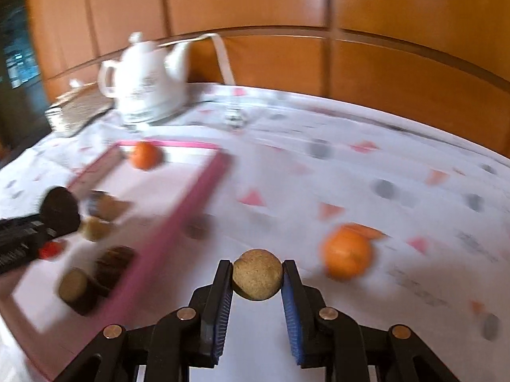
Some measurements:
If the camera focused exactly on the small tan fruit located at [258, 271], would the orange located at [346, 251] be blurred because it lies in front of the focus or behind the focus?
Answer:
behind the focus
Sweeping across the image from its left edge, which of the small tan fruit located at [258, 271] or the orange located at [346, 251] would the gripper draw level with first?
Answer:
the small tan fruit
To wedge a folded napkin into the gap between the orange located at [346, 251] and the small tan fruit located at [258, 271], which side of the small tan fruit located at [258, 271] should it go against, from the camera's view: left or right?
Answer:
right
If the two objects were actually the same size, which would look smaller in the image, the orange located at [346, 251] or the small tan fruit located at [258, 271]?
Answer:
the orange
